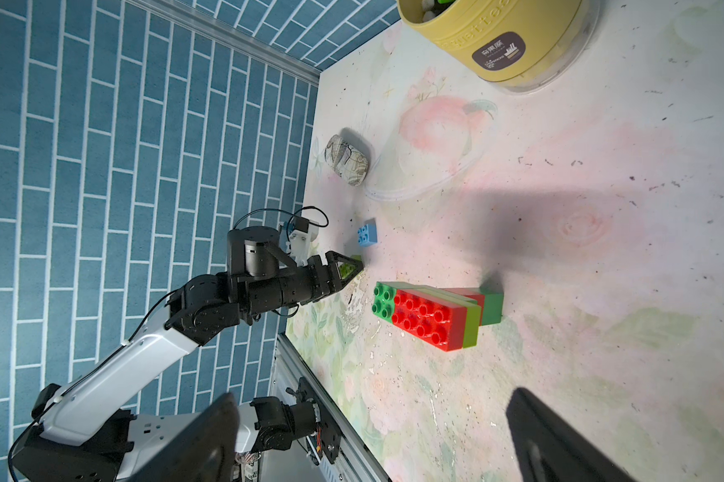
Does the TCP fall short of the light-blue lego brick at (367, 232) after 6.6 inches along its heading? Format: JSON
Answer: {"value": true}
